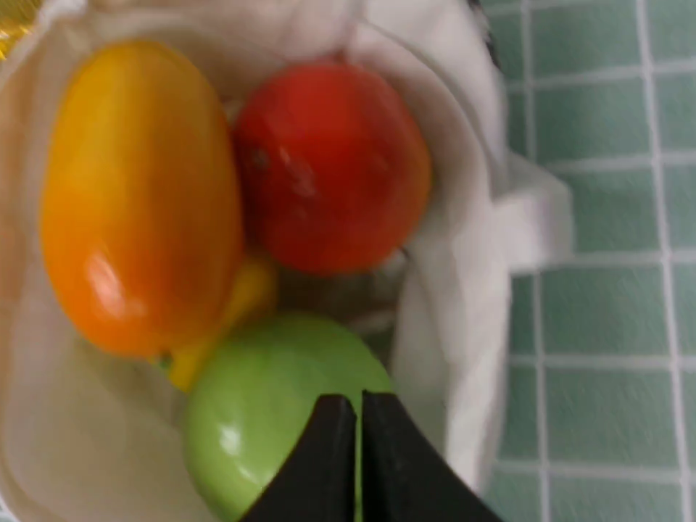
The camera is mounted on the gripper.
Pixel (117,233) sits 18.1 centimetres from the camera.
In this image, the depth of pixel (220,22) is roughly 25.0 centimetres.
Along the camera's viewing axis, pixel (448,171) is 26.4 centimetres out.
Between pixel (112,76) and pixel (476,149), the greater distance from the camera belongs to pixel (476,149).
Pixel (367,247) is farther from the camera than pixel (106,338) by 5.0 centimetres.
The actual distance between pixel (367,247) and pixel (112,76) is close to 10.2 centimetres.
